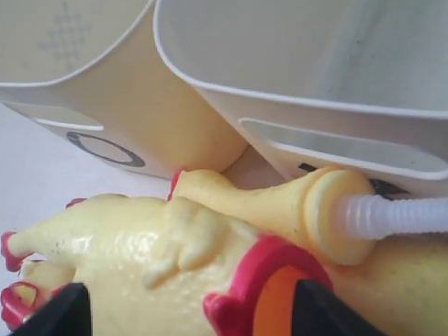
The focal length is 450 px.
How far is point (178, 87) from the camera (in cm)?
23.5
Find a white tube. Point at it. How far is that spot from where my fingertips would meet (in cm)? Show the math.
Where the fingertips would meet: pixel (189, 312), depth ≈ 12.0 cm
White tube: pixel (369, 217), depth ≈ 17.0 cm
Forward = object depth - fingertip depth = 17.0 - 12.0 = 5.0 cm
Right of the fingertips ≈ 6.7 cm
Down from the fingertips ≈ -2.3 cm
Distance = sqrt(forward^2 + right^2 + down^2) = sqrt(5.0^2 + 6.7^2 + (-2.3)^2) = 8.7 cm
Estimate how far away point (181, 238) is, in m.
0.145
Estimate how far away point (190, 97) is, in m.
0.246
